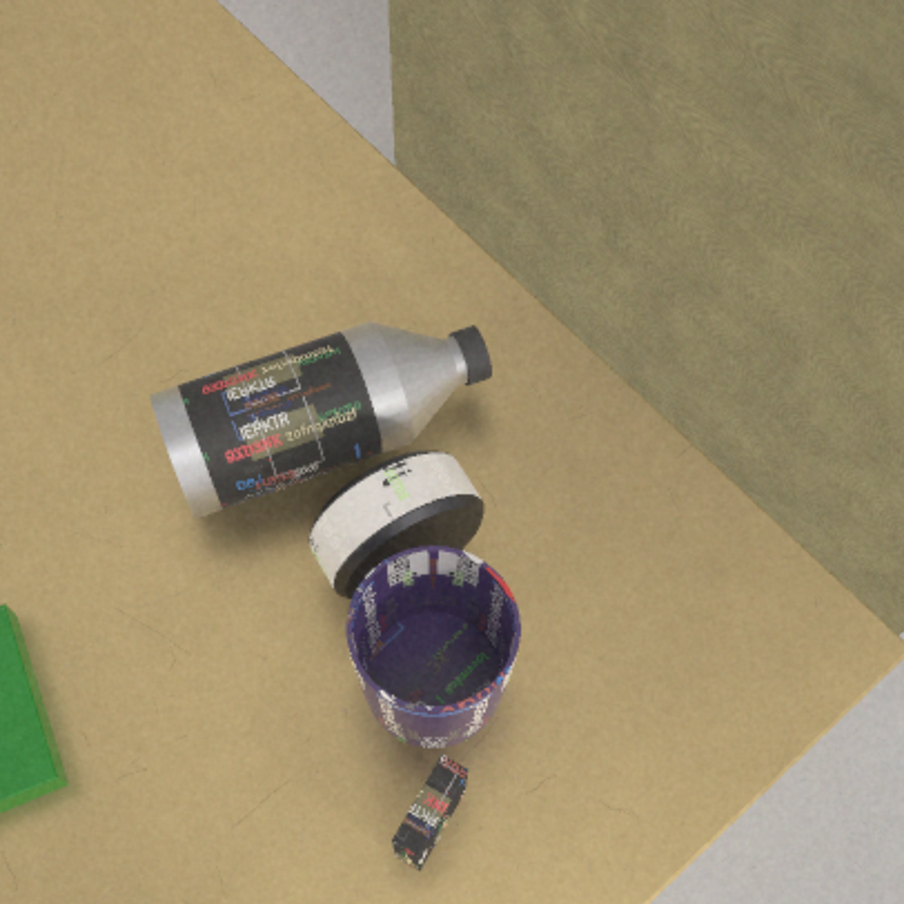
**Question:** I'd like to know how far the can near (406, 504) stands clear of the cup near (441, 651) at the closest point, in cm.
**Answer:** 1 cm

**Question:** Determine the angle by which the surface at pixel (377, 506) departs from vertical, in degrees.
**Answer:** 75°

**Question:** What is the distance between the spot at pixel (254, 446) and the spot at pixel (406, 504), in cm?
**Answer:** 9 cm

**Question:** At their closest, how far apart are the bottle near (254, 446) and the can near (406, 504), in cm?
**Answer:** 3 cm

